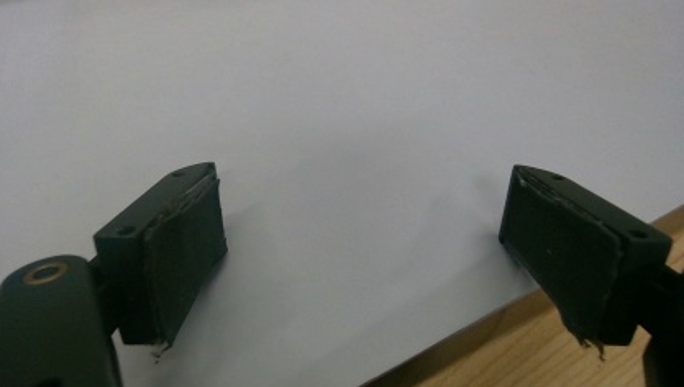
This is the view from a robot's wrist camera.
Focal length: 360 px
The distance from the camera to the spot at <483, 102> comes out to 14 cm.
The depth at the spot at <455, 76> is 14 cm.
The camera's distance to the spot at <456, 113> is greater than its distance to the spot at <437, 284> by 4 cm.
